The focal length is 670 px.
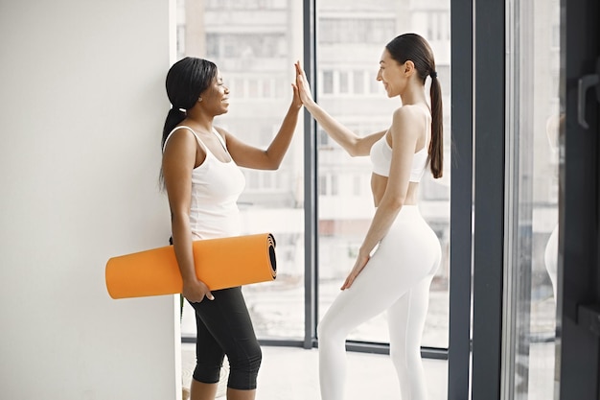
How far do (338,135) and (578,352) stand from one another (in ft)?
5.07

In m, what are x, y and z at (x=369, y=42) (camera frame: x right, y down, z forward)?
(0.38, -0.87, 3.68)

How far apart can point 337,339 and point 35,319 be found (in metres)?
1.15

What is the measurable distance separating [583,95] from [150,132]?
154 centimetres

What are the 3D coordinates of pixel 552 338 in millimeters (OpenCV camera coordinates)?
(663, 362, 1751)

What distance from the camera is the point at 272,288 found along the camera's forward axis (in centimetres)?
396

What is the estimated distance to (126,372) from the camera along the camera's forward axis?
99.9 inches

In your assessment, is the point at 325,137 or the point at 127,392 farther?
the point at 325,137

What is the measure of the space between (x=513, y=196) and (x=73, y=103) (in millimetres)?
1614

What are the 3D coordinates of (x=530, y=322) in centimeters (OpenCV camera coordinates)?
(69, 37, 201)

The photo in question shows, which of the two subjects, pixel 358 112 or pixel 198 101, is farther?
pixel 358 112

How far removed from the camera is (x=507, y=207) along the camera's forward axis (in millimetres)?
2279

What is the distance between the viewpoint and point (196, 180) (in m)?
2.28

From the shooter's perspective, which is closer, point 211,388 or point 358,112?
point 211,388

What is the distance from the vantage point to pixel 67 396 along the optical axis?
101 inches

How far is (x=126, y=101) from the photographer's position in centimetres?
247

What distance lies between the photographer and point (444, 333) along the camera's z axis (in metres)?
3.73

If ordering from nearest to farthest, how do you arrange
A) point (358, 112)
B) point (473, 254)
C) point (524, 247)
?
point (524, 247), point (473, 254), point (358, 112)

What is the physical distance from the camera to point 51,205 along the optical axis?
8.23ft

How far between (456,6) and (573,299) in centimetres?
133

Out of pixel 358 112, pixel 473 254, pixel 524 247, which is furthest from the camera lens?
pixel 358 112

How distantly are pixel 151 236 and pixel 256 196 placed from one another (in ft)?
4.83

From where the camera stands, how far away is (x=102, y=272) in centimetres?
252
